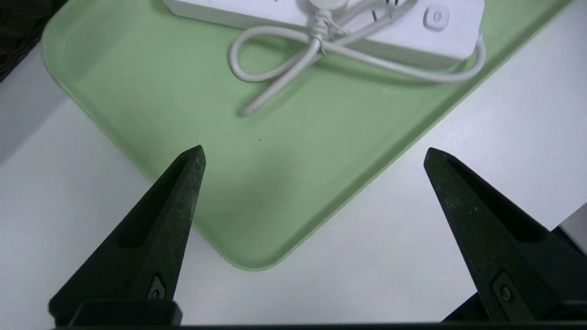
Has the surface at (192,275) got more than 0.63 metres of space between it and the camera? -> no
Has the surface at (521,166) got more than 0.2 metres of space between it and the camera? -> yes
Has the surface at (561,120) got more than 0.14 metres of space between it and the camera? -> yes
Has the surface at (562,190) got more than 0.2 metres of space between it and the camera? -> yes
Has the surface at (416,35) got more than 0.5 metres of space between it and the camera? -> no
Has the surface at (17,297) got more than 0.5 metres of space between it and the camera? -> no
